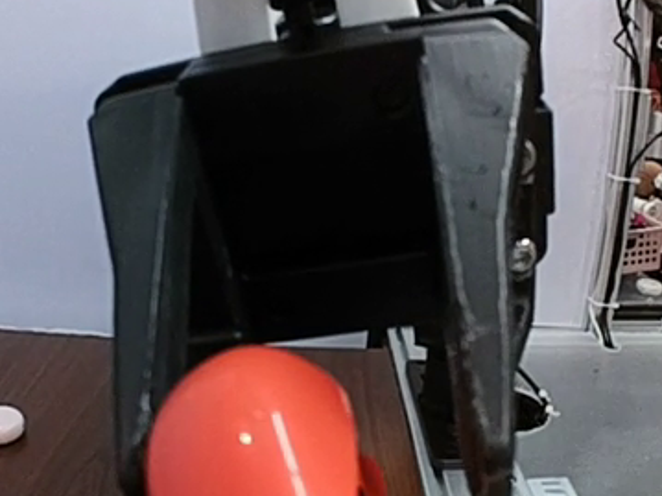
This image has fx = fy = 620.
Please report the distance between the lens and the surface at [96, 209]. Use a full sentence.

The surface at [96, 209] is at a depth of 75.4 centimetres.

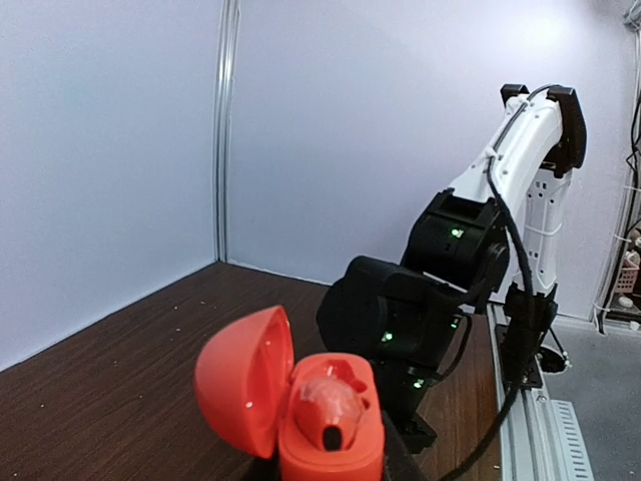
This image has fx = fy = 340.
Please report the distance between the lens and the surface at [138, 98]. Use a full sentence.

The surface at [138, 98] is at a depth of 57.9 centimetres.

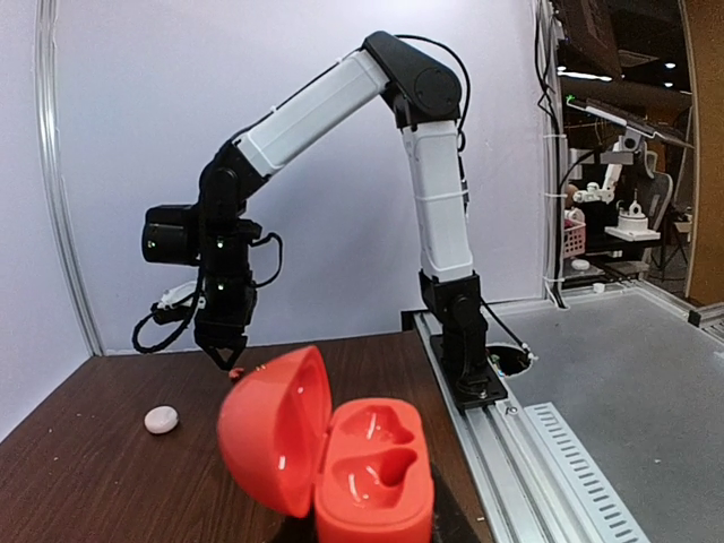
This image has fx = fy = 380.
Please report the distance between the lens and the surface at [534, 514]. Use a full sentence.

The surface at [534, 514] is at a depth of 28.0 centimetres.

